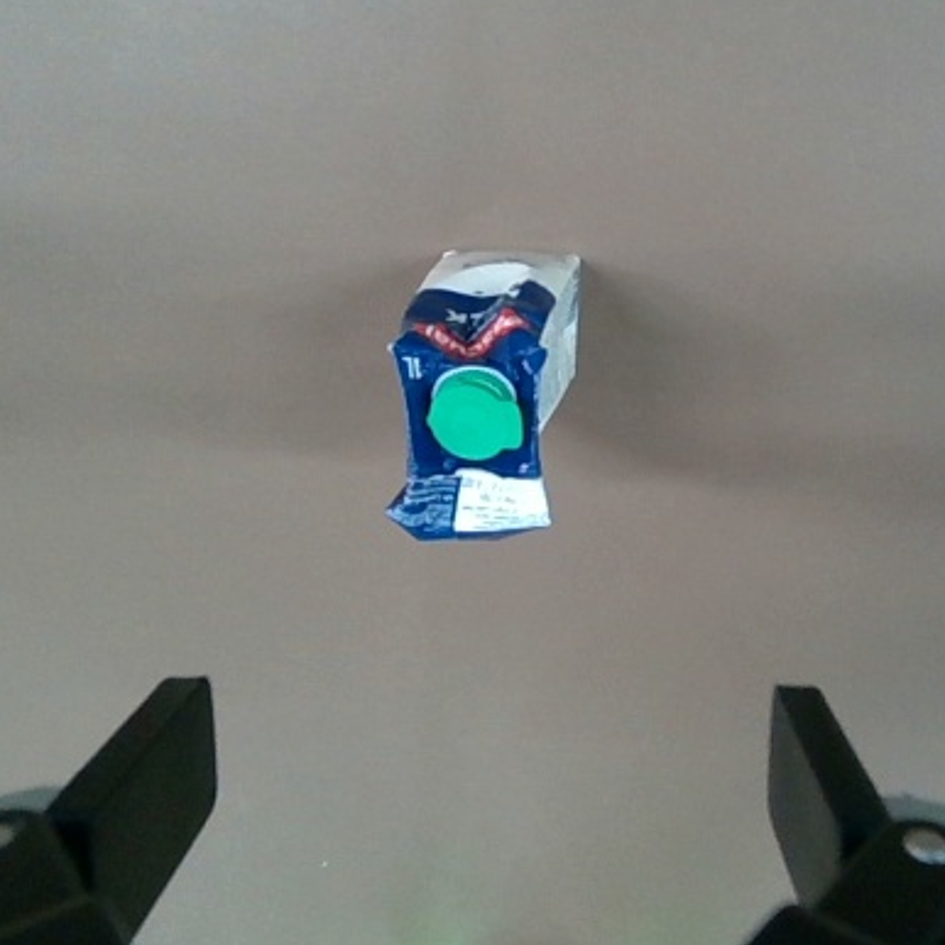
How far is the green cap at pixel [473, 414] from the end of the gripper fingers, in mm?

192 millimetres

